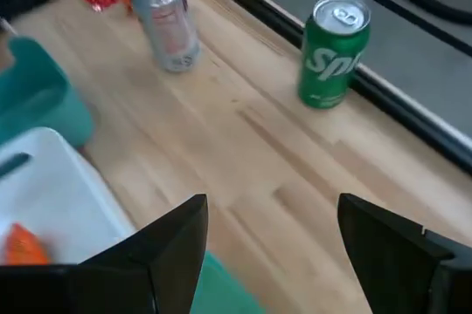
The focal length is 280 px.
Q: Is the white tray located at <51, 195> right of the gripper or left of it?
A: left
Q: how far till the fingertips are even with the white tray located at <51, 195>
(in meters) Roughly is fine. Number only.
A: 0.20
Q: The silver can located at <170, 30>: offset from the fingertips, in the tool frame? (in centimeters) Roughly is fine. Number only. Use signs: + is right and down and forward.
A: -11, -8, 28
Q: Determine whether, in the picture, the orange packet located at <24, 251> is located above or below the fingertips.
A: Below.
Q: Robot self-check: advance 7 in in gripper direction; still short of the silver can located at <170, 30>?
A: Yes.
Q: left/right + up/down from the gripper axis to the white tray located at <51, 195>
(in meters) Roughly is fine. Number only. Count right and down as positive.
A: -0.25, 0.10
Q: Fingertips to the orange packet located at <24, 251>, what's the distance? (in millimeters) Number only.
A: 297
